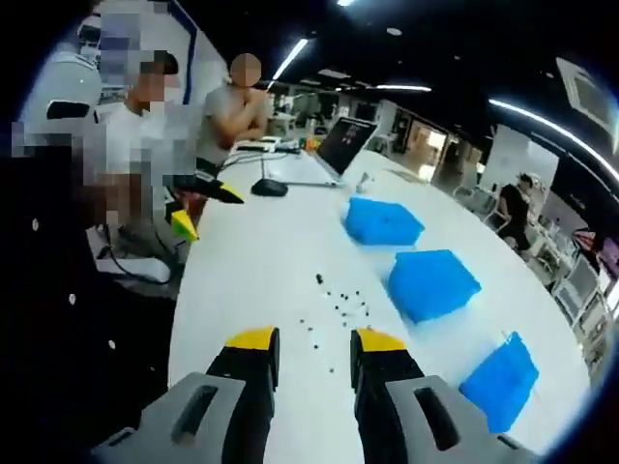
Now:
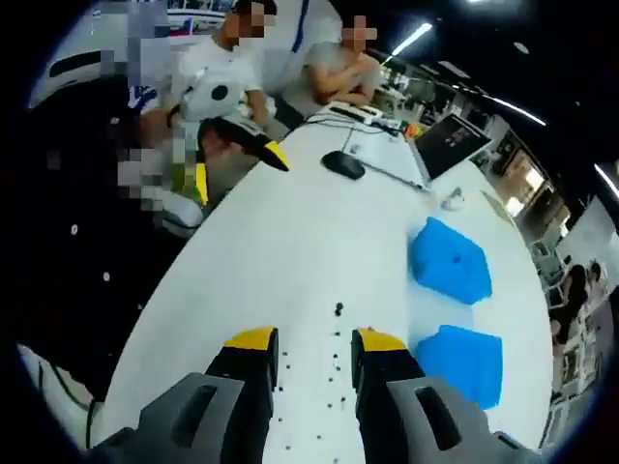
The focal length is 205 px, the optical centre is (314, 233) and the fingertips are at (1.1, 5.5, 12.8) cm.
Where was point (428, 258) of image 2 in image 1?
[362, 225]
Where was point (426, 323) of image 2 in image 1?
[384, 264]
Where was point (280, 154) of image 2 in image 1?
[233, 190]
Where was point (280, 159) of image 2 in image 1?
[234, 194]
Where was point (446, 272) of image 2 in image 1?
[381, 230]
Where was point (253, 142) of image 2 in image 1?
[209, 187]
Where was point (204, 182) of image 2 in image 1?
[190, 222]
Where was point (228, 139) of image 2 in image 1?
[188, 190]
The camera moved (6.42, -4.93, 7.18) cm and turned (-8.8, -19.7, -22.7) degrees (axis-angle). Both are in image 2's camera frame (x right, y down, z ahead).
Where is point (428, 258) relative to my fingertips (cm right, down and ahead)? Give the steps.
Match in image 1: (362, 225)
Lens distortion: too large to triangulate
Estimated depth ≈ 28.2 cm
Right of the camera ≈ 17.9 cm
Down from the camera ≈ 3.9 cm
From the fingertips = (right, down, depth) − fingertips = (17.9, 3.9, 28.2) − (1.1, 5.5, 12.8) = (16.8, -1.6, 15.4) cm
Is that point where the fingertips would close? no
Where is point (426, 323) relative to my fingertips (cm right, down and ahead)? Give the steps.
Match in image 1: (384, 264)
Lens distortion: too large to triangulate
Estimated depth ≈ 24.9 cm
Right of the camera ≈ 16.5 cm
Down from the camera ≈ 13.3 cm
From the fingertips = (right, down, depth) − fingertips = (16.5, 13.3, 24.9) − (1.1, 5.5, 12.8) = (15.4, 7.8, 12.1) cm
Is that point where the fingertips would close? no
